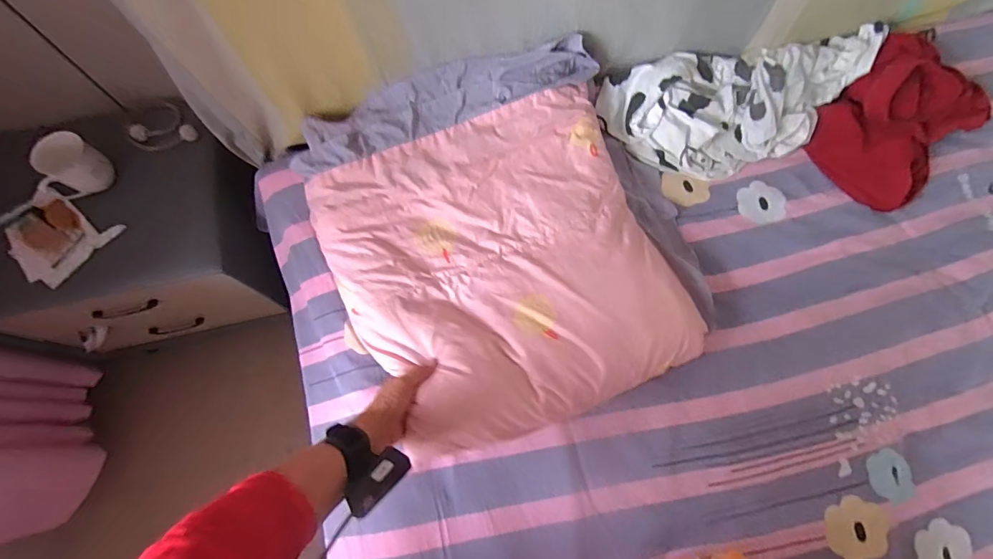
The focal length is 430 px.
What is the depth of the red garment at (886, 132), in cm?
75.6
